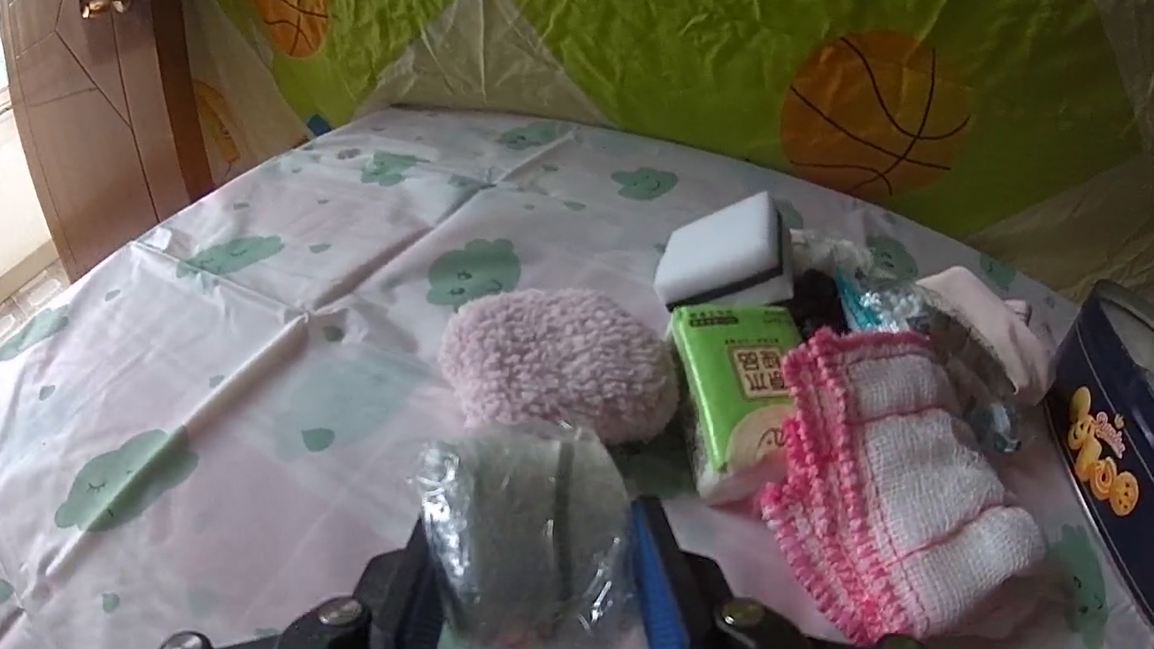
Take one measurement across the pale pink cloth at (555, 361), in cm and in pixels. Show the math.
Real size: about 8.2 cm
Opposite edges: (440, 347), (675, 376)
Size in the image = sqrt((675 - 440)^2 + (376 - 347)^2) = 237 px
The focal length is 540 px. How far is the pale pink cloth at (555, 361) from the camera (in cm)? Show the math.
Distance = focal length * real size / size in the image = 540 * 8.2 / 237 = 18.7 cm
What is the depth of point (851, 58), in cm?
28.4
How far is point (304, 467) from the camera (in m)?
0.17
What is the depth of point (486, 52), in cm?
39.8
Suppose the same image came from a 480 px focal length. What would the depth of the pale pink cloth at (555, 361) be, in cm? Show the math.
Distance = focal length * real size / size in the image = 480 * 8.2 / 237 = 16.6 cm
